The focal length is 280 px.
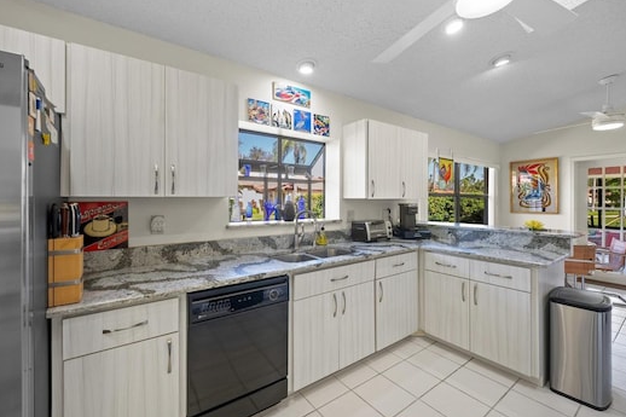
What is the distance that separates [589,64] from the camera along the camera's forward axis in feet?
9.97

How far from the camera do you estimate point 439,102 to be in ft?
11.6

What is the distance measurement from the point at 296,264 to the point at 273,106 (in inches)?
57.7

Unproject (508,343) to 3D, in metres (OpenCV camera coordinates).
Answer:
(1.51, 1.05, 2.30)

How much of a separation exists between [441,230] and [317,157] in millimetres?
1684

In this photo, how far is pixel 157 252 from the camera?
6.26 feet

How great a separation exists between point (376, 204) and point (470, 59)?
5.66 feet

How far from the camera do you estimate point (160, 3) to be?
162 centimetres

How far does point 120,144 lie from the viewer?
60.0 inches

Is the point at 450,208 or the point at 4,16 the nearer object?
the point at 4,16

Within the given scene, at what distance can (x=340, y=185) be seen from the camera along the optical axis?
308 cm

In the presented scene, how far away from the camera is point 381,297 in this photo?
2484mm

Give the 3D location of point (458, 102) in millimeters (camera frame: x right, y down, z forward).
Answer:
(1822, -1352, 3609)

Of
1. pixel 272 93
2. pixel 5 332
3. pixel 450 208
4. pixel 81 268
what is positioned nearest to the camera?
pixel 5 332

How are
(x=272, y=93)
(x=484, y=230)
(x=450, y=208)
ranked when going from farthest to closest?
(x=450, y=208), (x=484, y=230), (x=272, y=93)

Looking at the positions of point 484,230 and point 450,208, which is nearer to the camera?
point 484,230

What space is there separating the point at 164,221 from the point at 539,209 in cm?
607

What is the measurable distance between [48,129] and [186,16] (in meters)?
1.18

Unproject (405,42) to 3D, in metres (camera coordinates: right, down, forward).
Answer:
(0.50, -0.92, 1.55)

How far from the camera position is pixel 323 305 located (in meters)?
2.06

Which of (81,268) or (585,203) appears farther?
(585,203)

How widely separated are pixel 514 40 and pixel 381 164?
58.7 inches

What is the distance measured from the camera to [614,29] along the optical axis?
2487 millimetres
